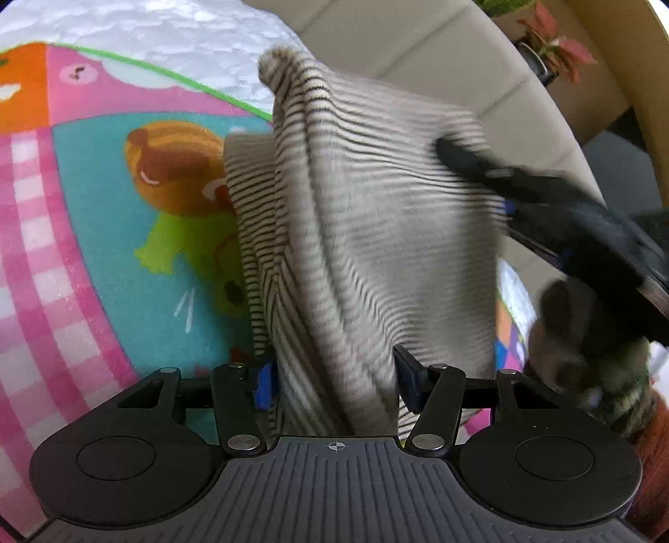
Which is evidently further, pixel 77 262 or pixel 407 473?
pixel 77 262

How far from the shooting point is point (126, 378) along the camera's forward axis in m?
0.099

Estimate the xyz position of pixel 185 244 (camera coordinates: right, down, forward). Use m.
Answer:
(-0.077, -0.017, 0.147)

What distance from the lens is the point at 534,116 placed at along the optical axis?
475 mm

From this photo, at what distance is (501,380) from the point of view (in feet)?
0.277

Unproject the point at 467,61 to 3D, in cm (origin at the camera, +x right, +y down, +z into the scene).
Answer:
(24.8, -40.5, 44.9)

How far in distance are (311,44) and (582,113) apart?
0.994 meters

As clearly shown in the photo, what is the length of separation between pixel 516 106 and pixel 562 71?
0.928ft

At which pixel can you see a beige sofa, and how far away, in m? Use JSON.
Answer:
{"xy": [418, 54], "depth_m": 0.465}

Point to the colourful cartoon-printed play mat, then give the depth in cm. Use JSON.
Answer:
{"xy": [96, 234], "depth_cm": 11.3}

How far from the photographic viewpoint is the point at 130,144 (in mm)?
141

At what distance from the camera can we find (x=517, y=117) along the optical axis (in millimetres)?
487

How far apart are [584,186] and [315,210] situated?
0.729 meters

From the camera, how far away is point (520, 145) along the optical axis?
518mm

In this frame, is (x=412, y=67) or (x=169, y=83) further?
(x=412, y=67)

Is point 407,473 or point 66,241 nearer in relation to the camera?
point 407,473

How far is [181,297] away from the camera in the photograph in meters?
0.134

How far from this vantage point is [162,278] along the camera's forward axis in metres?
0.131

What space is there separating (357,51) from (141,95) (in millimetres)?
478
